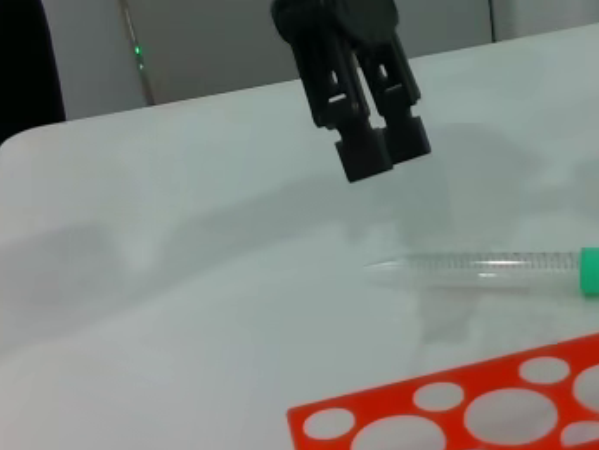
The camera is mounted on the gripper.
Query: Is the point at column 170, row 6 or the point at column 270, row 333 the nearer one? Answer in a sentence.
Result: Between the point at column 170, row 6 and the point at column 270, row 333, the one that comes first in depth is the point at column 270, row 333.
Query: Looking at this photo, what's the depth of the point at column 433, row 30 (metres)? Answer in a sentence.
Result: From where the picture was taken, the point at column 433, row 30 is about 1.798 m away.
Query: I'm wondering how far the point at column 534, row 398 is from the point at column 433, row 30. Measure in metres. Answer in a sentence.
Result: The direct distance between the point at column 433, row 30 and the point at column 534, row 398 works out to 1.436 m.
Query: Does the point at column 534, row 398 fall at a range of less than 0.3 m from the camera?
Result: Nope
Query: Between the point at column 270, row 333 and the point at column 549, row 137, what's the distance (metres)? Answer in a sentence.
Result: As the crow flies, the point at column 270, row 333 to the point at column 549, row 137 is 0.257 m.
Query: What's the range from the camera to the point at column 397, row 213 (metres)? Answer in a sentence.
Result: Looking through the camera, the point at column 397, row 213 is about 0.595 m away.
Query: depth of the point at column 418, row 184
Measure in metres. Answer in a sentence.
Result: The camera is separated from the point at column 418, row 184 by 0.626 m.
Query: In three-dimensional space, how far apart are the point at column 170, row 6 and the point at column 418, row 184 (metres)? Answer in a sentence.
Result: The real-world distance between the point at column 170, row 6 and the point at column 418, row 184 is approximately 1.309 m.
